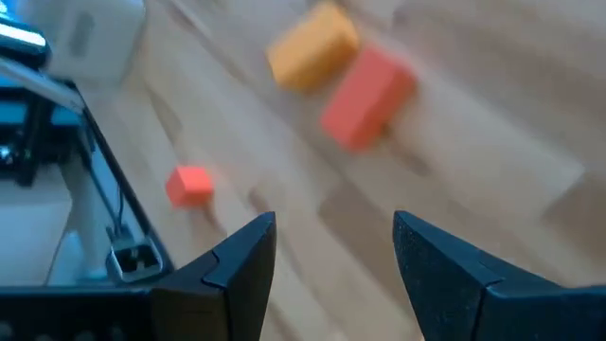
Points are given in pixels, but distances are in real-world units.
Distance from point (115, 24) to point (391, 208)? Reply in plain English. Somewhere around 38.2 cm.
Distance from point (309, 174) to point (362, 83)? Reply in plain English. Somewhere around 8.6 cm.
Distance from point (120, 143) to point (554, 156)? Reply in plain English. Somewhere around 47.4 cm.
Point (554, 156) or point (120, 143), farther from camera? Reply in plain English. Point (120, 143) is further away.
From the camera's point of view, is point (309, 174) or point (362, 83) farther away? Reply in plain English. point (309, 174)
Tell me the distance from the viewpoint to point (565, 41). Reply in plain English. 15.5 cm from the camera.
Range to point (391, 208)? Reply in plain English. I'd say 20.5 cm.
